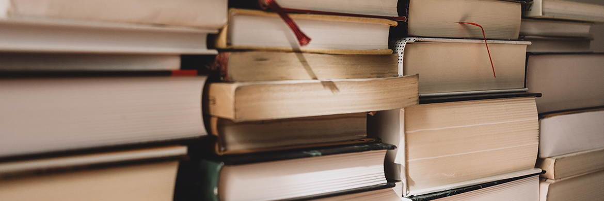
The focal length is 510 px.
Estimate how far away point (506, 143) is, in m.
0.416
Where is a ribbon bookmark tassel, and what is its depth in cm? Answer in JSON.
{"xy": [485, 43], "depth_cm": 41.5}
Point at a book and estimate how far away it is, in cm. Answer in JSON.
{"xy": [309, 96], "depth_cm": 31.4}
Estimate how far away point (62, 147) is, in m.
0.277
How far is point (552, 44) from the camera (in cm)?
48.3
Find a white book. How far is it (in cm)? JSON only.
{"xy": [458, 143], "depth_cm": 39.2}
